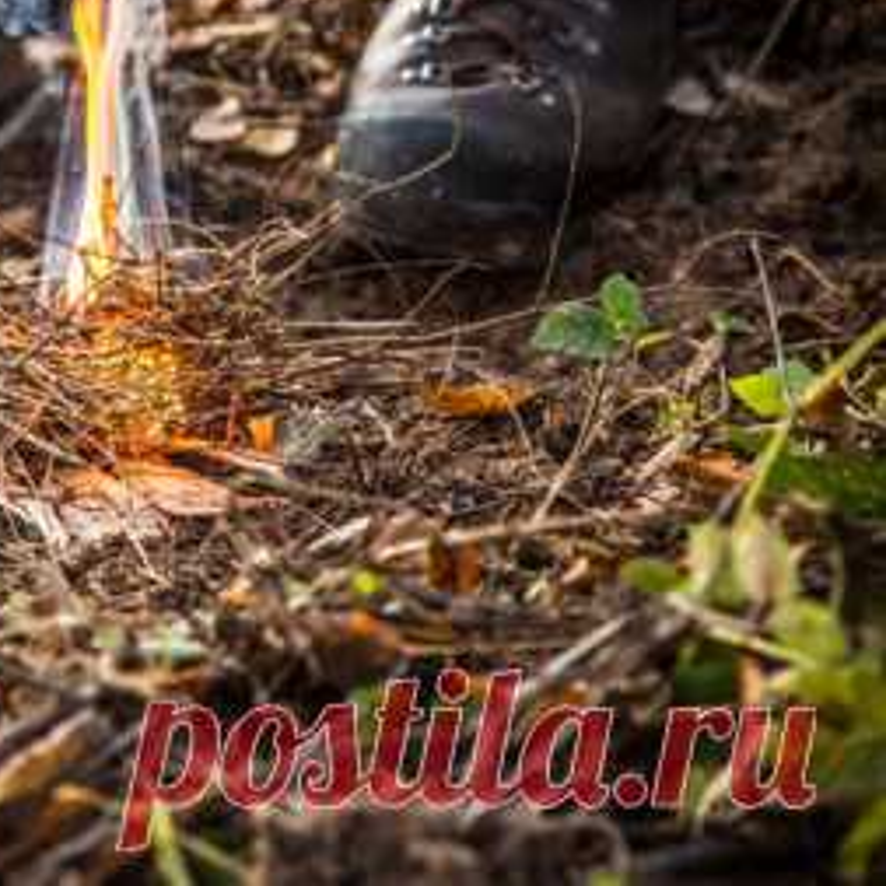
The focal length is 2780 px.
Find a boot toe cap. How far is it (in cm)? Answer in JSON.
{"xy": [453, 180], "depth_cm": 109.0}
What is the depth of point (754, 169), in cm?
116.8
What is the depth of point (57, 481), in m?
0.962
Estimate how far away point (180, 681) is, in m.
0.805
